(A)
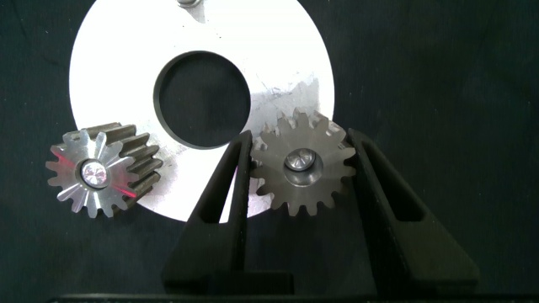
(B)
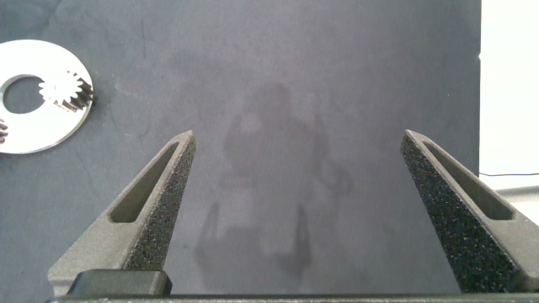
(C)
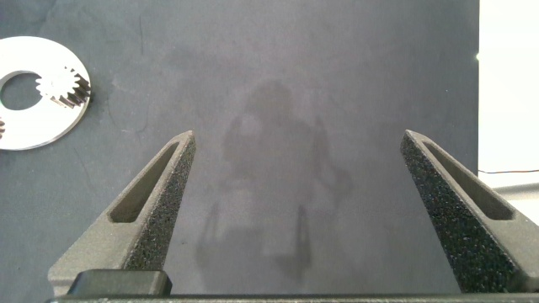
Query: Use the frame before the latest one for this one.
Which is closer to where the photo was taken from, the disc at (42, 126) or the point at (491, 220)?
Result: the point at (491, 220)
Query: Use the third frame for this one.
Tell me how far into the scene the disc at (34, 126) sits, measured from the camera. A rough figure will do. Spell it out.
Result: thirty centimetres
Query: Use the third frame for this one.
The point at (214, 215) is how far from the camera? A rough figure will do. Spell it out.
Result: thirty-two centimetres
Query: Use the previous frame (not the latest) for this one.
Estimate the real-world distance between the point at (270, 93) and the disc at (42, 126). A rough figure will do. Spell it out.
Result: twenty-seven centimetres
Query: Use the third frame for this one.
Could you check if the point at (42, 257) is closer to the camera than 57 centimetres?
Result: yes
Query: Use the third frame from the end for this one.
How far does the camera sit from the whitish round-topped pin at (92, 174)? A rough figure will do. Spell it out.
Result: twelve centimetres
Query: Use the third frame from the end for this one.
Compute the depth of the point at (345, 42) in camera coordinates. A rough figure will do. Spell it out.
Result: fourteen centimetres
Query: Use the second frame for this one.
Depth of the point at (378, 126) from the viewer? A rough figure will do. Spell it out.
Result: thirty-seven centimetres
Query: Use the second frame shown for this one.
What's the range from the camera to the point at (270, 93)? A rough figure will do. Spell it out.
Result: thirty-six centimetres
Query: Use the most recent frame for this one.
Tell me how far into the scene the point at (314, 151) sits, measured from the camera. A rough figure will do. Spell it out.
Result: thirty-five centimetres
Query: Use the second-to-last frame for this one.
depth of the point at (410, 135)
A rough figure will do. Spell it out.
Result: twelve centimetres
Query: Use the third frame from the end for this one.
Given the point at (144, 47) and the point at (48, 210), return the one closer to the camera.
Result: the point at (144, 47)
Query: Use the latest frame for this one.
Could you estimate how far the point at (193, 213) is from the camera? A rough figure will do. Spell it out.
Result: thirty-one centimetres
